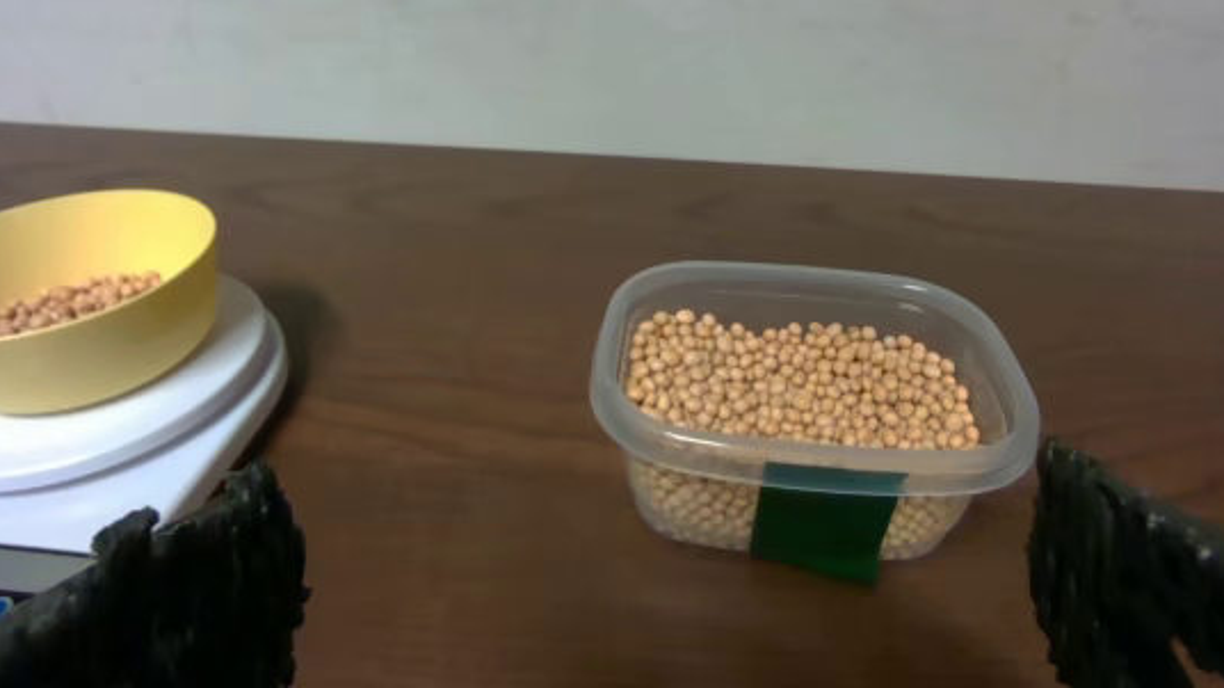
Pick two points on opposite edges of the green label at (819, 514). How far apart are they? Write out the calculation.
True size ≈ 4.7 cm
Endpoints: (758, 501), (885, 529)
Apparent size = sqrt((885 - 758)^2 + (529 - 501)^2) = 130 px
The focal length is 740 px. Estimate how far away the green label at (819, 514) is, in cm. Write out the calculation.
Depth = focal length * true size / apparent size = 740 * 4.7 / 130 = 26.8 cm
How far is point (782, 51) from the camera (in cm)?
57.1
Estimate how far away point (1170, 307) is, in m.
0.45
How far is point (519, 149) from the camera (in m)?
0.62
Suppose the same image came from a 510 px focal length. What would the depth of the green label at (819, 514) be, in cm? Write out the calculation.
Depth = focal length * true size / apparent size = 510 * 4.7 / 130 = 18.4 cm
